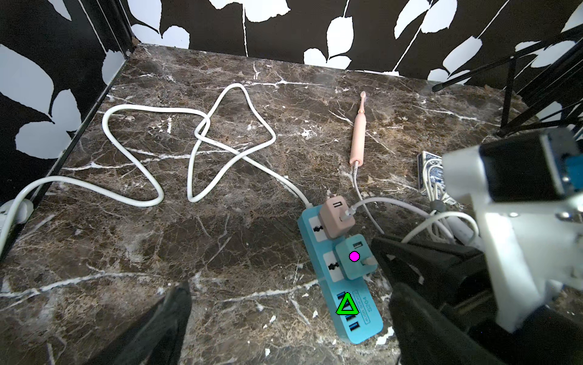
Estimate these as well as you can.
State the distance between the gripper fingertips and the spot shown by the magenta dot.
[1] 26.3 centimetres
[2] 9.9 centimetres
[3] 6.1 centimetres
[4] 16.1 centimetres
4
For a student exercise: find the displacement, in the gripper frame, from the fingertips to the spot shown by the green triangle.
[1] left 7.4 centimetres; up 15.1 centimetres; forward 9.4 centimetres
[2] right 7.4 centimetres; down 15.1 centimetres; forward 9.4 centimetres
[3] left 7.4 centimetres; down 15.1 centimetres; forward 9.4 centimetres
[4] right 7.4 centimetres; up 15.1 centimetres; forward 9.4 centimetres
2
